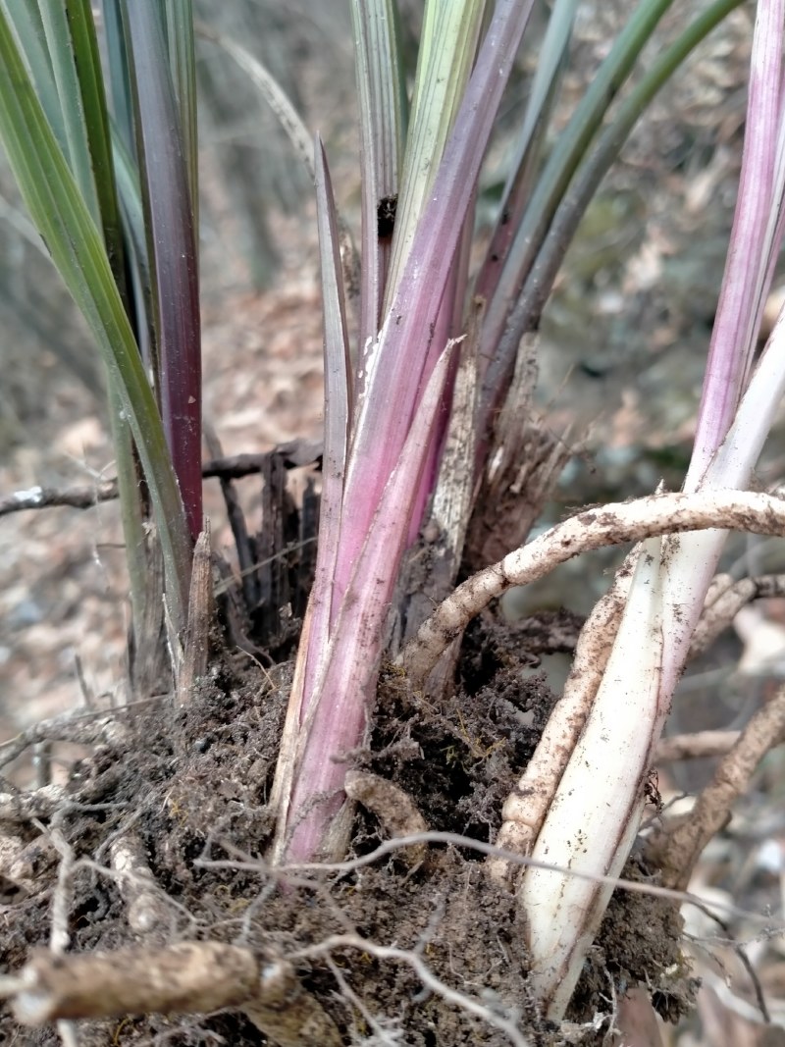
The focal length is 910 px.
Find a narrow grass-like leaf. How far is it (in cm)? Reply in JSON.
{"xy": [334, 415], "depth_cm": 11.4}
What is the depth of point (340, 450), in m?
0.113
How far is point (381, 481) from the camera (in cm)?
10.9
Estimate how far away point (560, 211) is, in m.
0.137
